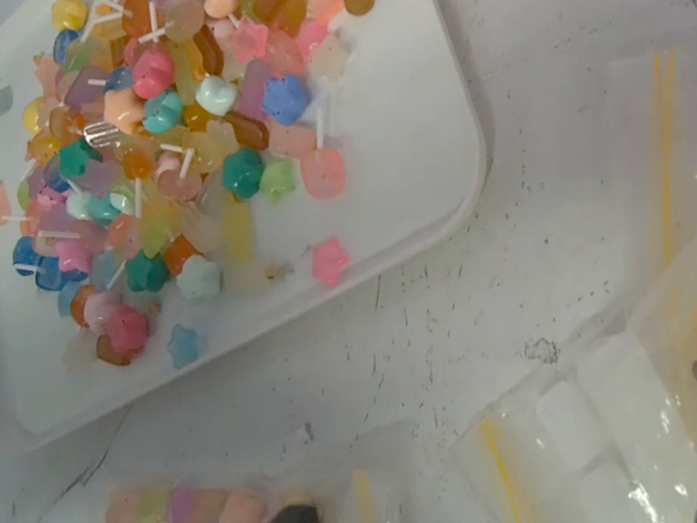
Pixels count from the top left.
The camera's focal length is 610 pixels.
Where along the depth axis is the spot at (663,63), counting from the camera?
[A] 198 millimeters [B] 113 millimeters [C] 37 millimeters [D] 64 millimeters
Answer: A
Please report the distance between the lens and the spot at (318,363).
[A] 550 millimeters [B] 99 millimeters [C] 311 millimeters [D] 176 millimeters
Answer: C
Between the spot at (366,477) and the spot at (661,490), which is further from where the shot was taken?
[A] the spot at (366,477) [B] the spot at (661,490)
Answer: A
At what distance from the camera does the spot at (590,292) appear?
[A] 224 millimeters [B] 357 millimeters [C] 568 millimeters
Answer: A
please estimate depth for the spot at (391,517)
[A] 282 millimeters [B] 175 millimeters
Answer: A
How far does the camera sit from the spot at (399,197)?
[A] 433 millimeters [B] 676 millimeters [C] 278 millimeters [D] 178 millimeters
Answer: C
